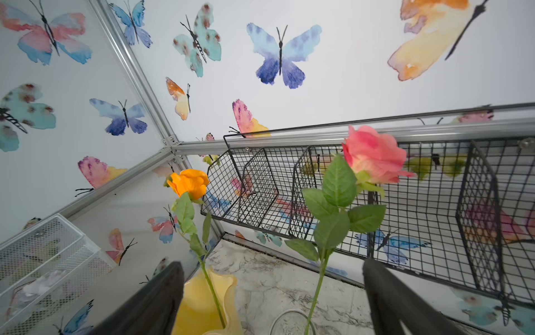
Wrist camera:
If the gripper drifted off the yellow vase and ended up over the pink rose at (374, 155), which way did it drift, right or left? Right
If the yellow vase were pushed directly away from the pink rose at (374, 155), would it move to the right or left in the image? Left
When handing tools across in bottom-to-top image order, which of the pink rose at (374, 155) or the yellow vase passes over last? The pink rose
